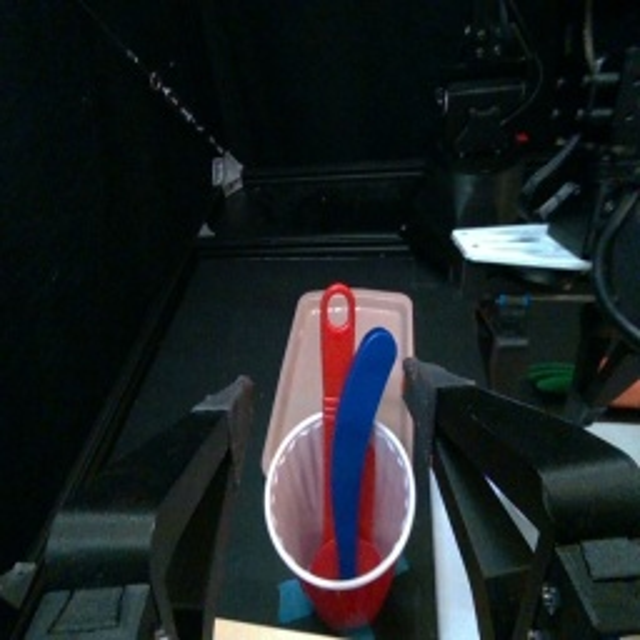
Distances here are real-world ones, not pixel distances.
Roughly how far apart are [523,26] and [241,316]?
0.54 metres

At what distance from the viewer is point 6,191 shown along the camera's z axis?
35.7 centimetres

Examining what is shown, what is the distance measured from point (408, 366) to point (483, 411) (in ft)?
0.14

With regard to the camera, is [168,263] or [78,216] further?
[168,263]

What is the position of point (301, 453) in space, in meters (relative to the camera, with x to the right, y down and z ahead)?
(-0.016, 0.074, 0.300)

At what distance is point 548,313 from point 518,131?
0.710 ft

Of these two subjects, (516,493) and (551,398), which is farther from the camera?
(551,398)

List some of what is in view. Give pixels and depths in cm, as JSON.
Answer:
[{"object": "blue knife", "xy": [363, 438], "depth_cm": 28.4}, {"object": "red knife", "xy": [333, 401], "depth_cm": 29.2}]

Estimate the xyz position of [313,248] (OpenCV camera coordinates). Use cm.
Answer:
(-1.4, -9.3, 63.0)

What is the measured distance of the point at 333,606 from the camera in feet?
0.80

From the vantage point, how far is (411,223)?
61.9 centimetres

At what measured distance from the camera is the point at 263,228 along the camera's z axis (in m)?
0.68

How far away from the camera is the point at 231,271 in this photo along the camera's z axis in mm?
631

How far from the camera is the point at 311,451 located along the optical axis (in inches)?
11.96

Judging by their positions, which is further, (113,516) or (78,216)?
(78,216)

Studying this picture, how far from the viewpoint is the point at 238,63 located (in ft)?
2.35

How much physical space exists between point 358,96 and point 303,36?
0.12 metres

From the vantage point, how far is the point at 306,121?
745 mm
